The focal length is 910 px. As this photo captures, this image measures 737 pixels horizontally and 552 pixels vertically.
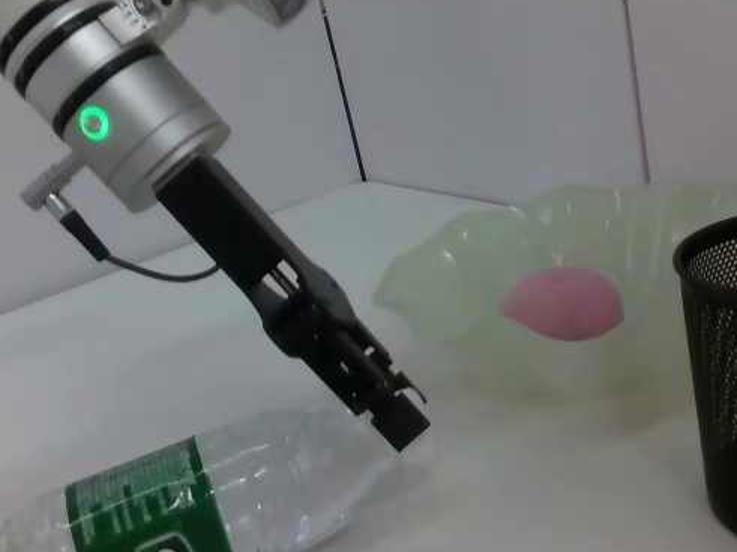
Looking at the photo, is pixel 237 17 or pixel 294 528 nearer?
pixel 294 528

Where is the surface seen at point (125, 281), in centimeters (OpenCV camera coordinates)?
(-22.6, 0.5, 84.7)

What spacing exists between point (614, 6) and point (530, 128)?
5.50 inches

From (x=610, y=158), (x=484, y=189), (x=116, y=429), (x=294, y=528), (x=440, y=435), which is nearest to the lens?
(x=294, y=528)

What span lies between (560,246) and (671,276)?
76mm

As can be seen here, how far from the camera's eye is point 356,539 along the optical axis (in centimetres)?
39.4

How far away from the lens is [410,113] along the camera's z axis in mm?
863

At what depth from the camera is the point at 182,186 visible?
0.35 m

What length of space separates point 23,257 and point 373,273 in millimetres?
351

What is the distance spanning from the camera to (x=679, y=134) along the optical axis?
0.60 metres

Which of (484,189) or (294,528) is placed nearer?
(294,528)

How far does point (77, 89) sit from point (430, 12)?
1.612 feet

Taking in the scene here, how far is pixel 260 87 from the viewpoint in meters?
0.92

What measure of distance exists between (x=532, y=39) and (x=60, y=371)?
0.43 metres

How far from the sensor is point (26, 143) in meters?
0.83

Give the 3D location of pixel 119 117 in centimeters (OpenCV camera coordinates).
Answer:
(-9.4, -6.0, 34.1)

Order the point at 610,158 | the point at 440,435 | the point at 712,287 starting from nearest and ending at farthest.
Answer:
1. the point at 712,287
2. the point at 440,435
3. the point at 610,158

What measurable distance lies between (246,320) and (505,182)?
258mm

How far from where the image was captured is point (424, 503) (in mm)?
409

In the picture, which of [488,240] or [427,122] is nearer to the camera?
[488,240]

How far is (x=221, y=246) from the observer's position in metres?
0.36

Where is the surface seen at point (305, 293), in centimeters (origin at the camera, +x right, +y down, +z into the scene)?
(-2.5, 0.7, 35.8)

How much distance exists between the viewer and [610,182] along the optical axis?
26.34 inches
